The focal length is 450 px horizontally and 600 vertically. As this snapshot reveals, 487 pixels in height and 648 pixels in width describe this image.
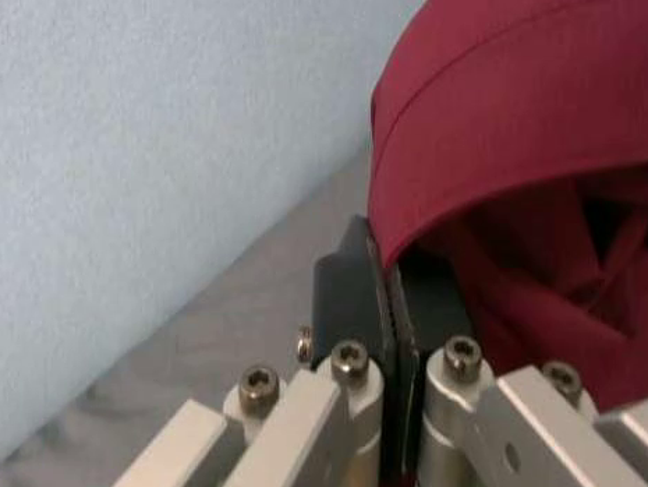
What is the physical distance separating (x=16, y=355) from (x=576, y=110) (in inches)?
17.40

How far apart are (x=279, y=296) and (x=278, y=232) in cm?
6.8

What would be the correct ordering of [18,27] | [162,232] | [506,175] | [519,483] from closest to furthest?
[519,483] → [506,175] → [18,27] → [162,232]

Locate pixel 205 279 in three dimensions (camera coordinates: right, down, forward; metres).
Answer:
(-0.111, 0.026, 0.428)

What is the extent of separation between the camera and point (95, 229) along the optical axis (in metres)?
0.37

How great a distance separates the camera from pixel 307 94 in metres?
0.39

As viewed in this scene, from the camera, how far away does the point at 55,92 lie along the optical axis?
31.7 cm

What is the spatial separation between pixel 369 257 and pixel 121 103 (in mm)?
278

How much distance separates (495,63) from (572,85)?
19 mm

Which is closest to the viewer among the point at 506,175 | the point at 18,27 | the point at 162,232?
the point at 506,175

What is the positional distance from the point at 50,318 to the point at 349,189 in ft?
0.89

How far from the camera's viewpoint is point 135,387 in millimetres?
390

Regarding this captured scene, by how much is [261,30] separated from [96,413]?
0.918ft

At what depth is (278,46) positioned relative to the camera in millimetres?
362

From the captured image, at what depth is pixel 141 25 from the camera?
320 millimetres

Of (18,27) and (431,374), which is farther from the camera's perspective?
(18,27)

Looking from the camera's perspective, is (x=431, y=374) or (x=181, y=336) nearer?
(x=431, y=374)

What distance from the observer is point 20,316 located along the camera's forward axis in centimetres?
37.7

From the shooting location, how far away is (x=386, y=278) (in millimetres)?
122

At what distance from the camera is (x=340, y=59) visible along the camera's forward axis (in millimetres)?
388

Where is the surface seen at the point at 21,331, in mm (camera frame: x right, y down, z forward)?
(-256, 56, 384)

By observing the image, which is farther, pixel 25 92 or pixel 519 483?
pixel 25 92

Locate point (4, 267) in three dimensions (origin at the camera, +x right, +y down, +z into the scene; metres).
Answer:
(-0.249, 0.014, 0.356)
